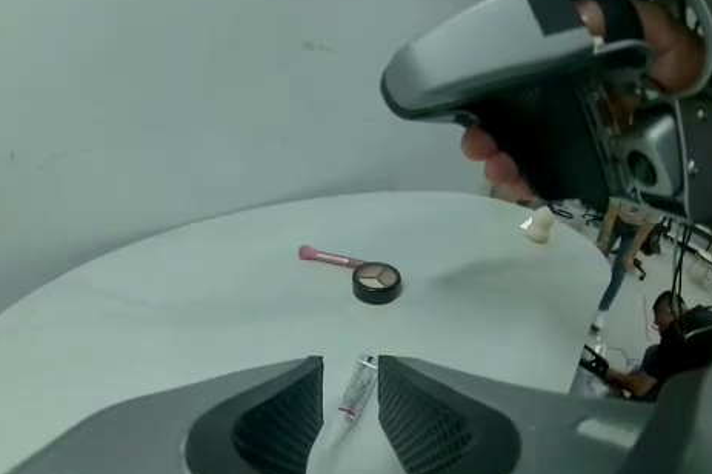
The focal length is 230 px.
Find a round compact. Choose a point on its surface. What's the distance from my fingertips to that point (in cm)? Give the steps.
Where the fingertips would meet: pixel (375, 351), depth ≈ 11.0 cm
Round compact: pixel (379, 285), depth ≈ 21.2 cm
Forward = object depth − fingertip depth = 21.2 − 11.0 = 10.2 cm
Right of the fingertips ≈ 1.0 cm
Down from the fingertips ≈ -1.6 cm
Total distance = √(forward² + right² + down²) = √(10.2² + 1.0² + (-1.6)²) = 10.4 cm
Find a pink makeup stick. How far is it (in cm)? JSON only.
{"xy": [306, 251], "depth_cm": 28.7}
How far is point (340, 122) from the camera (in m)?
0.48
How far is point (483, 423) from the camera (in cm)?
5.0
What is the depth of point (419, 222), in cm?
39.5
